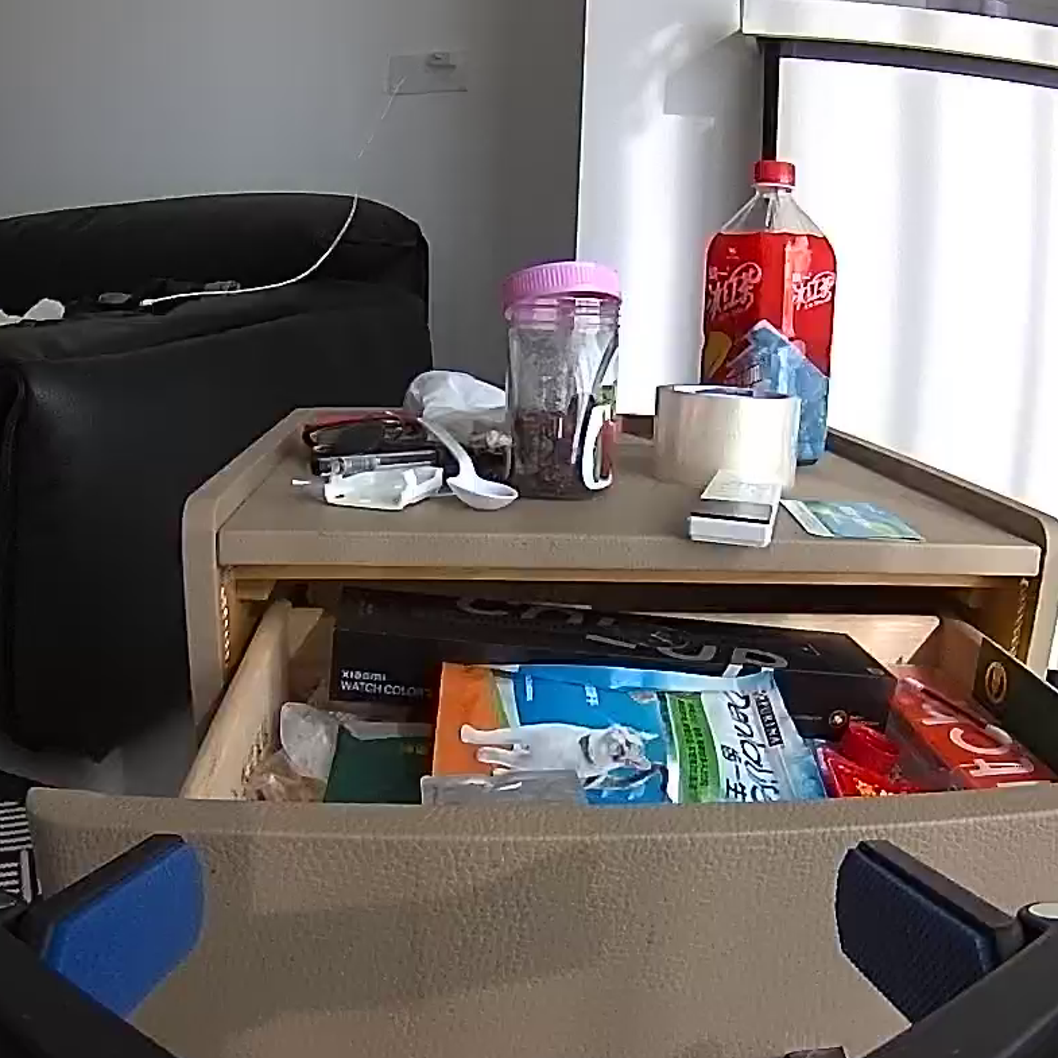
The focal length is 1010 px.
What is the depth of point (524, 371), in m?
0.522
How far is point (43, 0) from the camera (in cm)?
202.9
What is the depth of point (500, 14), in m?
1.728
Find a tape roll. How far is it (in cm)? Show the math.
Position in the image: (708, 430)
Opposite edges: (654, 437), (795, 437)
Apparent size = 795 - 654 = 141 px
Physical size ≈ 8.6 cm
Distance from the camera = focal length * physical size / apparent size = 1010 * 8.6 / 141 = 61.6 cm
